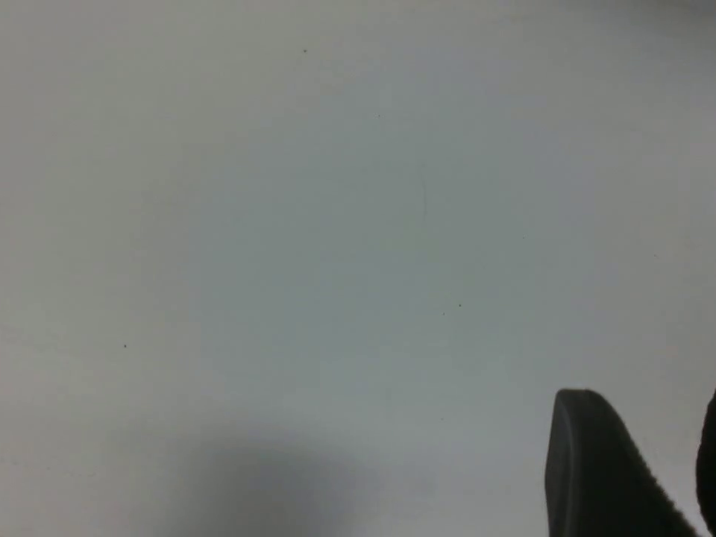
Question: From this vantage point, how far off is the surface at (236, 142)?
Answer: 271 millimeters

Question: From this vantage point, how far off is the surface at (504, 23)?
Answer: 279 millimeters

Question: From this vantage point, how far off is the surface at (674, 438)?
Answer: 321 millimeters

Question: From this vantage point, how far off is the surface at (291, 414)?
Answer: 293 millimeters

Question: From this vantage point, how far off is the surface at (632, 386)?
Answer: 313 millimeters

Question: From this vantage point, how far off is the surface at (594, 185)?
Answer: 295 millimeters

